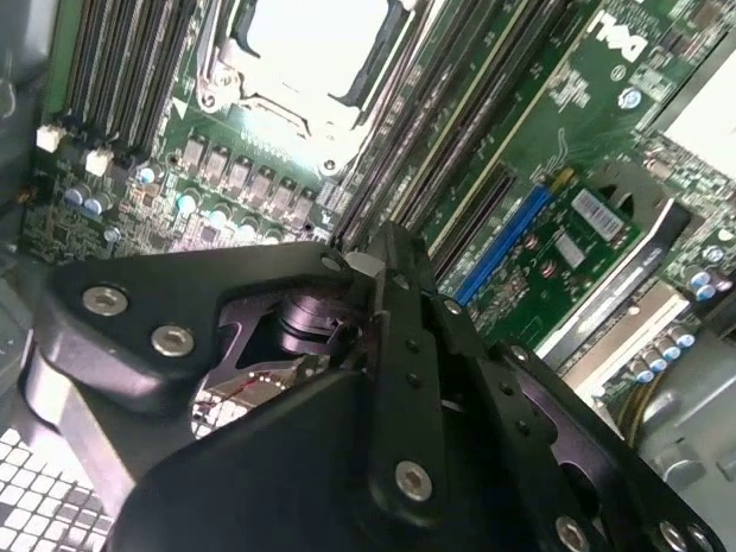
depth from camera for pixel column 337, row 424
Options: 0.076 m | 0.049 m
0.076 m
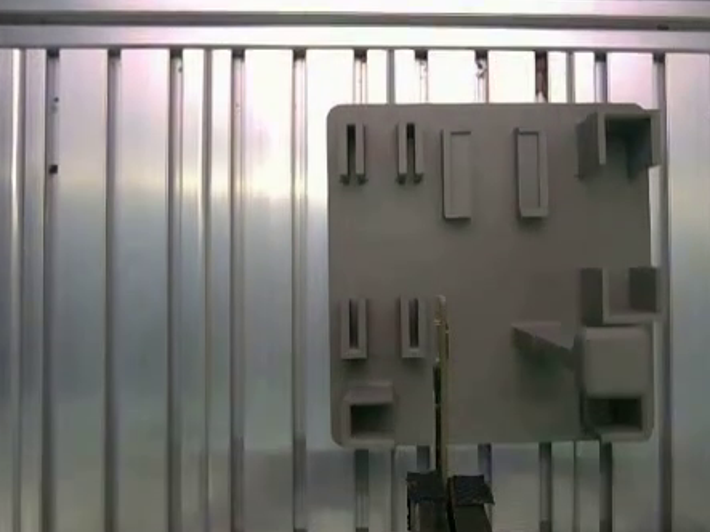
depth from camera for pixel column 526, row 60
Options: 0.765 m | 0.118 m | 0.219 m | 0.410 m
0.410 m
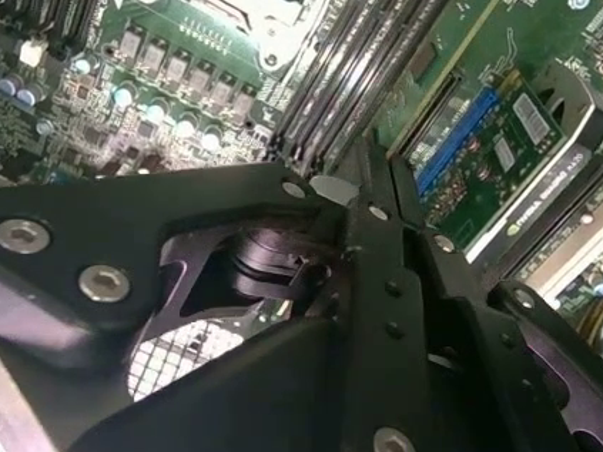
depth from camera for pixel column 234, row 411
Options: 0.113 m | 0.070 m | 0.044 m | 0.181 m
0.070 m
